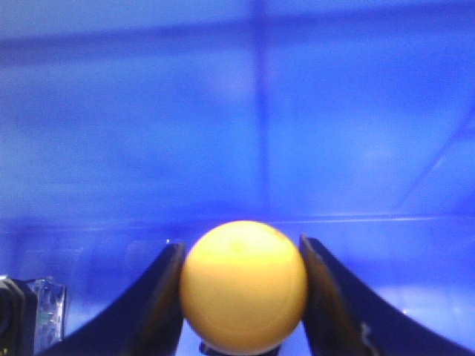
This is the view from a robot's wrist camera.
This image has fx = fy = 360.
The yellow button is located 1.7 centimeters from the end effector's fingertips.
